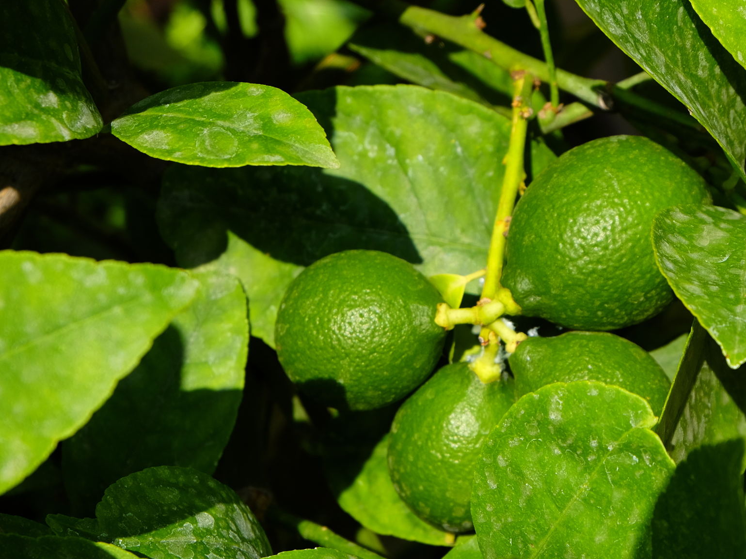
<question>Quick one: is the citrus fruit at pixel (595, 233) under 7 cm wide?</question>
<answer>yes</answer>
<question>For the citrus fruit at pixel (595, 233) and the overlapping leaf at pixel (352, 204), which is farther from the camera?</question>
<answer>the overlapping leaf</answer>
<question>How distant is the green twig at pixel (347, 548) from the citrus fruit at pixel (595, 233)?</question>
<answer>9.3 cm</answer>
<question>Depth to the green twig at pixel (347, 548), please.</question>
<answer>28.6 cm</answer>
